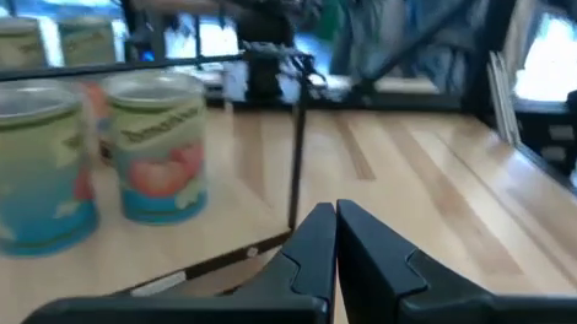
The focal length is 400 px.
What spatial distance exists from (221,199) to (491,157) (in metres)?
0.39

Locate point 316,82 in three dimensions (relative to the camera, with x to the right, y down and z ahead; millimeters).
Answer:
(49, -139, 692)

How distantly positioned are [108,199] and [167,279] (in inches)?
4.06

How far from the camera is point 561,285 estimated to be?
332mm

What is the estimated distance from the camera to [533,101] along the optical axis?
0.69 metres

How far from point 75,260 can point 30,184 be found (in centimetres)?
5.8

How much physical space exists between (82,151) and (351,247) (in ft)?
0.77

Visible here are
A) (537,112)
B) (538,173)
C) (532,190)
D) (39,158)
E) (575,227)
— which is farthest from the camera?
(537,112)

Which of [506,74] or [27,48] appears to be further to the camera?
[506,74]

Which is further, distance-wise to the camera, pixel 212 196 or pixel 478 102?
pixel 478 102

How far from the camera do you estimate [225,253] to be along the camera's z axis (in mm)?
279

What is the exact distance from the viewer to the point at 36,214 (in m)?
0.25

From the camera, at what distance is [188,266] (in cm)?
26.5

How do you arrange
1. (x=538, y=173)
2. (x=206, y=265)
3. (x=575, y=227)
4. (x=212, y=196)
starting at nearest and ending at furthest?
1. (x=206, y=265)
2. (x=212, y=196)
3. (x=575, y=227)
4. (x=538, y=173)

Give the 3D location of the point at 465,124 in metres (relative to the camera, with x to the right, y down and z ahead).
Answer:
(0.286, -0.060, 0.632)

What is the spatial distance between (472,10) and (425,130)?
0.21 m

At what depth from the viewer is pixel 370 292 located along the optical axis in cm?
7.3

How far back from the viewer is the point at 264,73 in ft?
2.02

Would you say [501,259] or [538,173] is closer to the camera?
[501,259]

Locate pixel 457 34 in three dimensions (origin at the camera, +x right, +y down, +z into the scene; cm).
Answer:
(27.0, -20.3, 62.2)

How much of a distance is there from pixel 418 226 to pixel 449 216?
4.4 cm

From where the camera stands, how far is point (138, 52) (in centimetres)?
236.4

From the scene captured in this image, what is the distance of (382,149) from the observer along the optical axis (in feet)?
1.75
